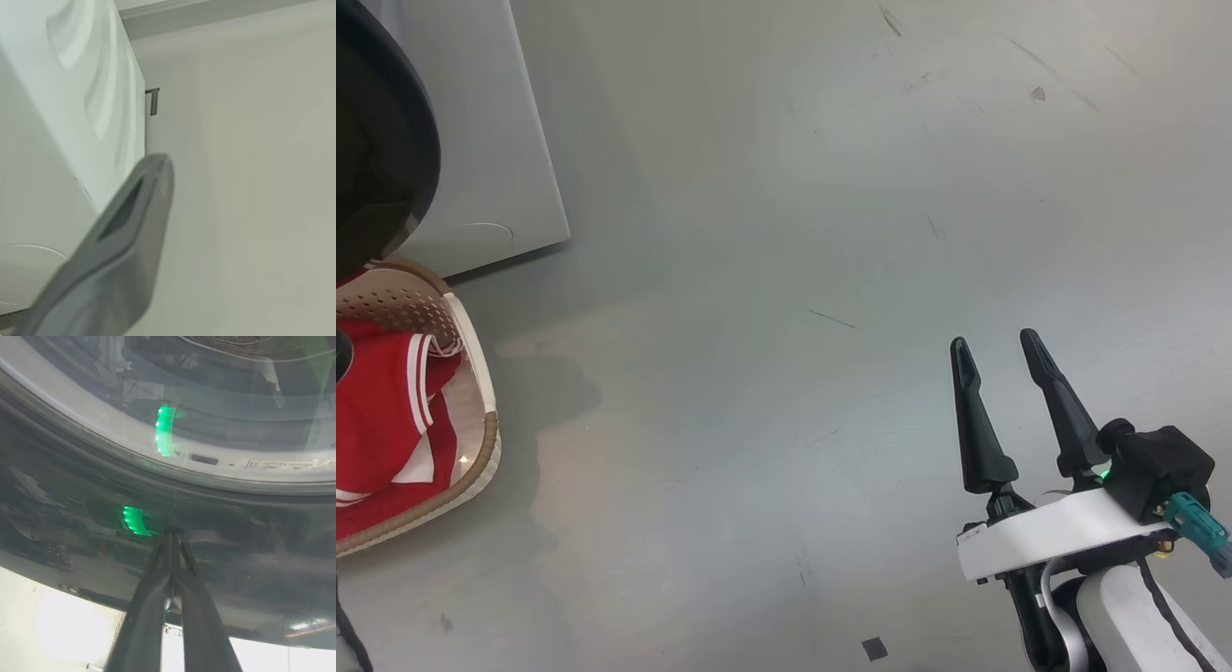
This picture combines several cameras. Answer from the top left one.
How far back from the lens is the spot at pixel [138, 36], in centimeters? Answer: Looks like 121.6 centimeters.
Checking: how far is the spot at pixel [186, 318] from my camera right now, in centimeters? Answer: Close to 62.0 centimeters.
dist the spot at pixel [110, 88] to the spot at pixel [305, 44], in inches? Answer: Just about 17.3 inches.
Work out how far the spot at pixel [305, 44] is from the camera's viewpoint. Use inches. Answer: Roughly 39.1 inches.
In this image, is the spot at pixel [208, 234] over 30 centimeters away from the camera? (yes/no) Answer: Yes.
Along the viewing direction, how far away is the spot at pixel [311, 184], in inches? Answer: The spot at pixel [311, 184] sits about 28.1 inches away.
